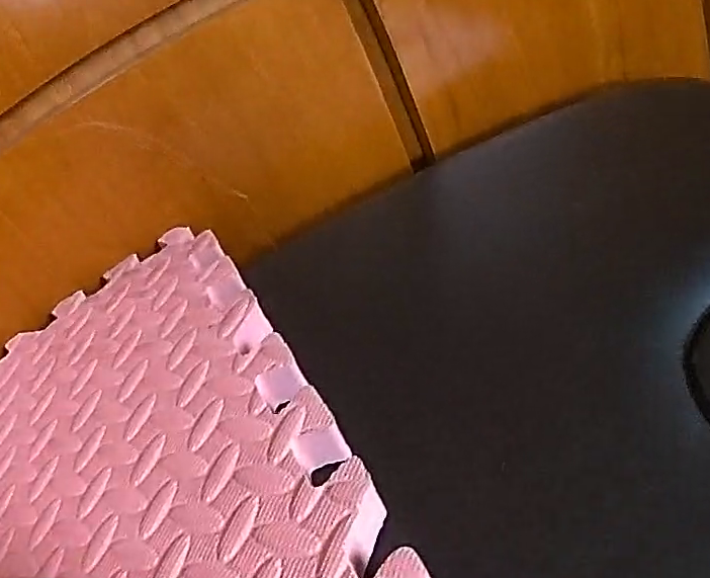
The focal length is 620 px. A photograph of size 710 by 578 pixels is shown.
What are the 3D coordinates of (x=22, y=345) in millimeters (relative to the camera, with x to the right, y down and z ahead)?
(-236, 32, 399)

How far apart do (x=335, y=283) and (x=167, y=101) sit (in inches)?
6.93

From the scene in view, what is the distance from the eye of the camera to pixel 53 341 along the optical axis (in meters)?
0.384

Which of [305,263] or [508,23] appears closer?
[305,263]

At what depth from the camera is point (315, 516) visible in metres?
0.216

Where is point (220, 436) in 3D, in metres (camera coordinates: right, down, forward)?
(-0.059, 0.064, 0.264)

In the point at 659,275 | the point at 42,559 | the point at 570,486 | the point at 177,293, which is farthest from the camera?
the point at 177,293

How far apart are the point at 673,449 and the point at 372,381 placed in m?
0.134

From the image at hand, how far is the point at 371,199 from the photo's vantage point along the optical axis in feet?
1.390

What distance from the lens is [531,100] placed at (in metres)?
0.503

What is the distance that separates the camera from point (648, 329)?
10.58 inches

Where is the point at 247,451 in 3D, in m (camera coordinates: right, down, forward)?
(-0.045, 0.068, 0.253)

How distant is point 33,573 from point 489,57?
46.9 centimetres

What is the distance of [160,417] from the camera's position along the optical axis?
288 mm

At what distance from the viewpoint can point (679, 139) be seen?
0.376 meters

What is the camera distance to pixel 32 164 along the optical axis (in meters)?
0.374

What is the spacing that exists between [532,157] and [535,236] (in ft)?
0.300

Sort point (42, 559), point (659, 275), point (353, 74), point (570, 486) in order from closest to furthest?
point (570, 486), point (42, 559), point (659, 275), point (353, 74)

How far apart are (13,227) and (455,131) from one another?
13.33 inches

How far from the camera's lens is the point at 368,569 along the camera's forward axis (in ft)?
0.642

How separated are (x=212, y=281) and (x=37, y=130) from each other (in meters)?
0.162

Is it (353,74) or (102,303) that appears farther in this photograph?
(353,74)

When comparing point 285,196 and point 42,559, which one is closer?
point 42,559
